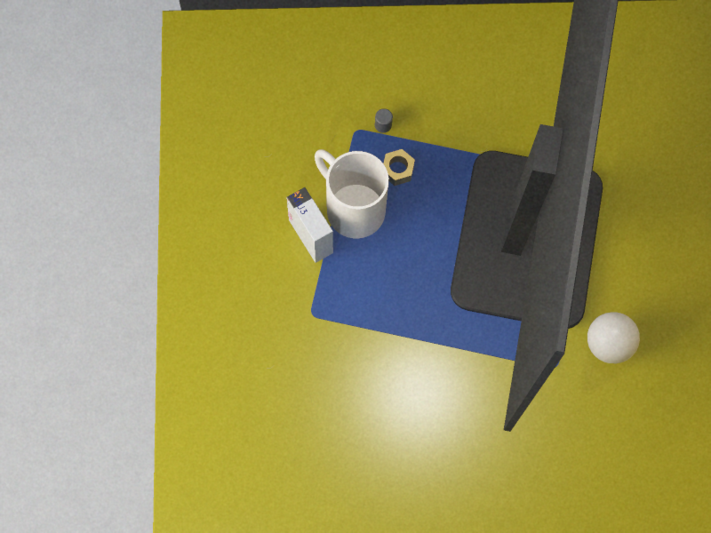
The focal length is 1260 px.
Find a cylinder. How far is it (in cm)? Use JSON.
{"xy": [383, 120], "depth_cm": 163.9}
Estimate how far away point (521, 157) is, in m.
1.64
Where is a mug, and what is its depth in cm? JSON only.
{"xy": [355, 189], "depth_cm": 163.2}
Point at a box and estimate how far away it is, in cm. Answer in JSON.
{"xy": [310, 225], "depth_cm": 153.1}
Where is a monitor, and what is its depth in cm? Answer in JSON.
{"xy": [558, 207], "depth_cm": 126.3}
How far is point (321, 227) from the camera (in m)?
1.53
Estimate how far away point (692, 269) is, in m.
1.61
